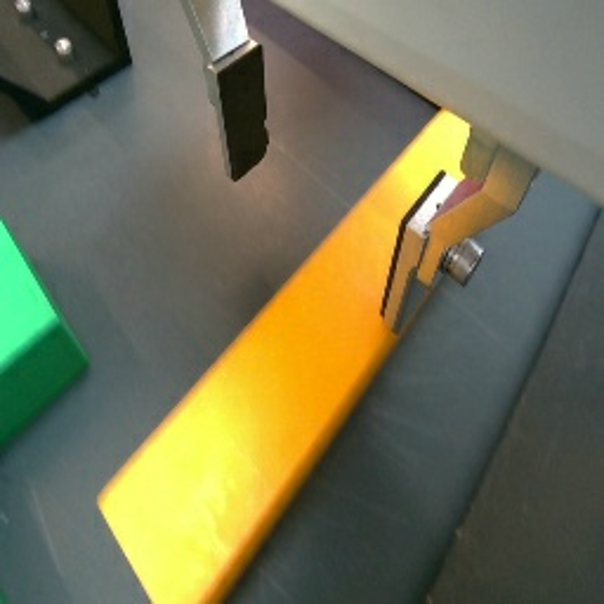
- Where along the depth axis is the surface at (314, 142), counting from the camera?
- approx. 8.8 inches
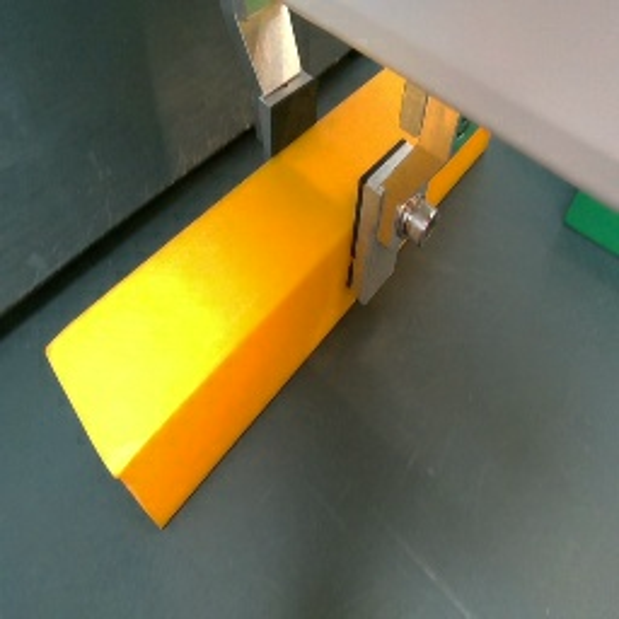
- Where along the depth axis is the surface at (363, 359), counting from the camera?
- approx. 5.6 inches
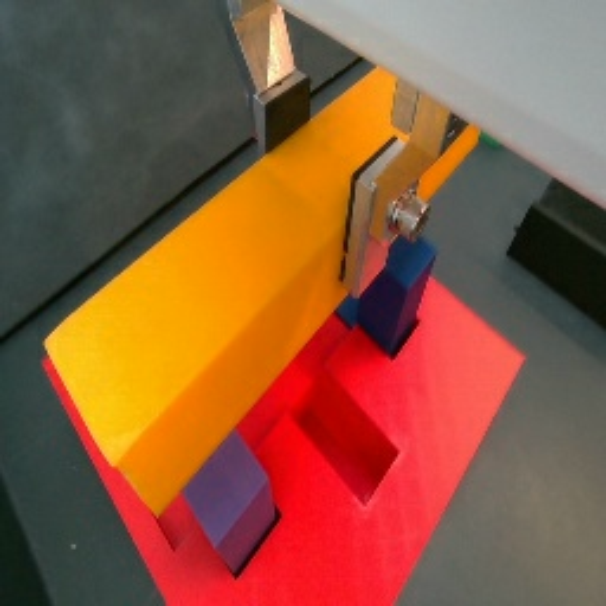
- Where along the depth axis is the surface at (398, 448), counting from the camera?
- approx. 8.7 inches
